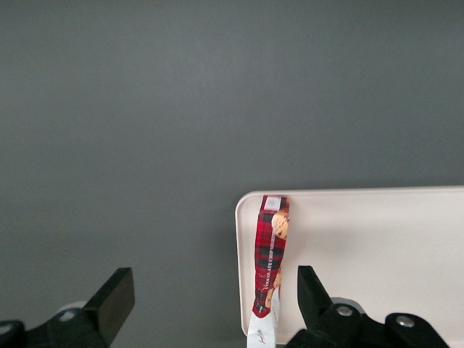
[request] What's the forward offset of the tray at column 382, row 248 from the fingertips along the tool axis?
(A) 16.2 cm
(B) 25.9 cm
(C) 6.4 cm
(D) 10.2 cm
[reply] B
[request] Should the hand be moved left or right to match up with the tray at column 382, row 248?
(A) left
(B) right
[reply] B
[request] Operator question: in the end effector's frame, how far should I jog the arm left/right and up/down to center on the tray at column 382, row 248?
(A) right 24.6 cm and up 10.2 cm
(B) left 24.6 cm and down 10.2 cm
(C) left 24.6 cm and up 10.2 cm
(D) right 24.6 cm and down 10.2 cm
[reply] D
